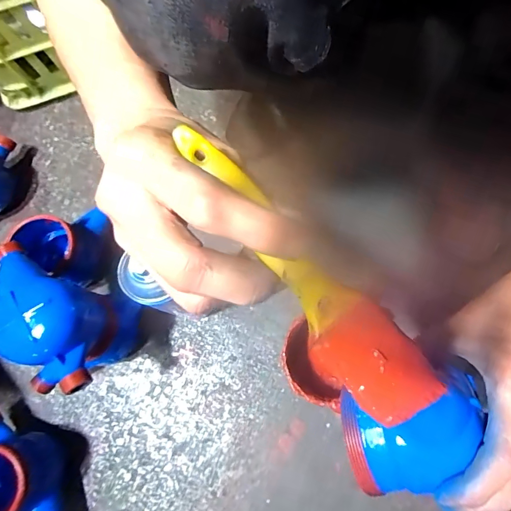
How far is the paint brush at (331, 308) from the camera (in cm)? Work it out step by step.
Opposite edges: (172, 132), (437, 400)
Real size across the line of sight ≈ 17.2 cm
Apparent size = √((437 - 172)² + (400 - 132)²) = 377 px
Focal length ≈ 390 px
Distance from the camera = focal length × real size / apparent size = 390 × 17.2 / 377 = 17.8 cm
